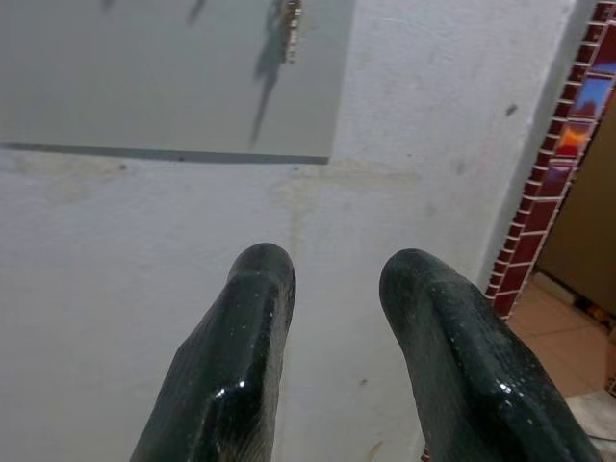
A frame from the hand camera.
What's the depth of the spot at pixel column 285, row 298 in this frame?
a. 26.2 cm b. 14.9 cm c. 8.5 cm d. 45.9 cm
c.
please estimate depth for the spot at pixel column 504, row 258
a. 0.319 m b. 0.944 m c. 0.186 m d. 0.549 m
d.
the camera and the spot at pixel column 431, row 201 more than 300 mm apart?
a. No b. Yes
b.
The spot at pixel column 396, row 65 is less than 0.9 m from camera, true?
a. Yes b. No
a.
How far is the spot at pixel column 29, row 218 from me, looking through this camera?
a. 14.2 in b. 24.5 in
a.
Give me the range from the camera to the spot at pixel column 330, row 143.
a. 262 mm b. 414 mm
b.
